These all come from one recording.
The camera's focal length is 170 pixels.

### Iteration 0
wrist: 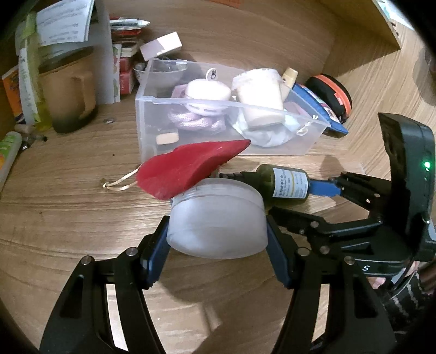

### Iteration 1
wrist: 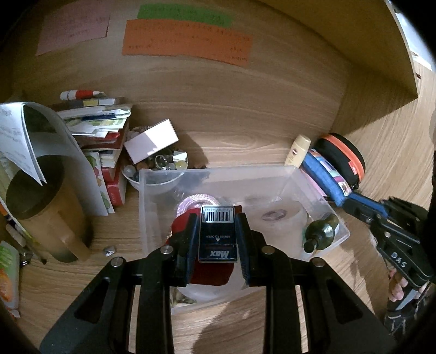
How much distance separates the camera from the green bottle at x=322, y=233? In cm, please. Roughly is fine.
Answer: ~16 cm
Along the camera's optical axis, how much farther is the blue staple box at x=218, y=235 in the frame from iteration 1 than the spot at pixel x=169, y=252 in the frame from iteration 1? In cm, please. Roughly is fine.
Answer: ~4 cm
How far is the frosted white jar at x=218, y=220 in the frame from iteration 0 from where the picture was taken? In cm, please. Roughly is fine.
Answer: ~8 cm
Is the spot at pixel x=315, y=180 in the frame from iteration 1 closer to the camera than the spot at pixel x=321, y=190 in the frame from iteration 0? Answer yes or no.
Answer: no
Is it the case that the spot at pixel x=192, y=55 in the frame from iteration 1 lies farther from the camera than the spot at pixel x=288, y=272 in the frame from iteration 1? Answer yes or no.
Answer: yes
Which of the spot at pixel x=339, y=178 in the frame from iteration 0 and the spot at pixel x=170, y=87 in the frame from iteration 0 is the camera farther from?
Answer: the spot at pixel x=170, y=87 in the frame from iteration 0
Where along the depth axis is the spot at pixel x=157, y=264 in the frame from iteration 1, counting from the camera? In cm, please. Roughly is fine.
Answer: ~6 cm
